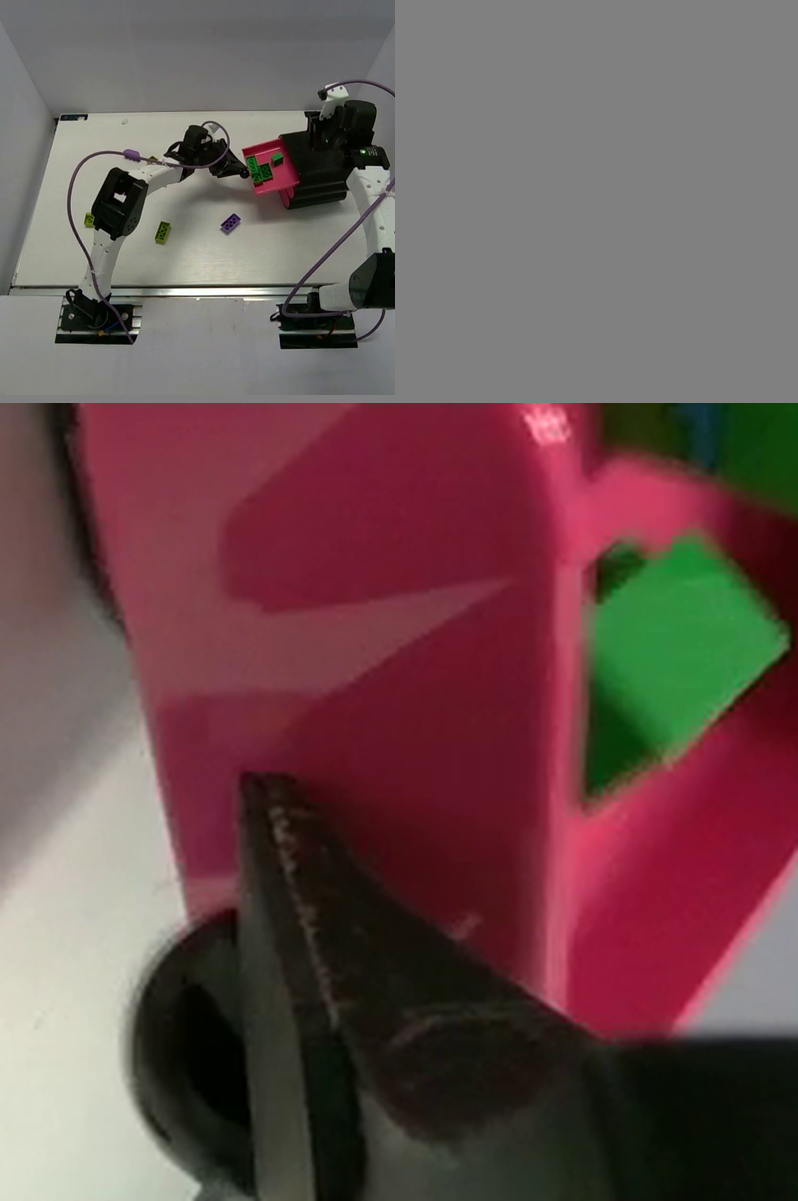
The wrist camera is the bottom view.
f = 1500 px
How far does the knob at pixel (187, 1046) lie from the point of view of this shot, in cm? 15.6 cm from the camera.
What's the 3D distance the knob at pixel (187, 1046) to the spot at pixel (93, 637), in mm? 202 mm
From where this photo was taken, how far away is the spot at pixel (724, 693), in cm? About 18.5 cm from the camera.
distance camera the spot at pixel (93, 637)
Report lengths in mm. 341 mm or so.
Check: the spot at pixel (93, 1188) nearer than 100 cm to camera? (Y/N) Y
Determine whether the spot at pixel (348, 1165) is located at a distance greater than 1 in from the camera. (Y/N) Y
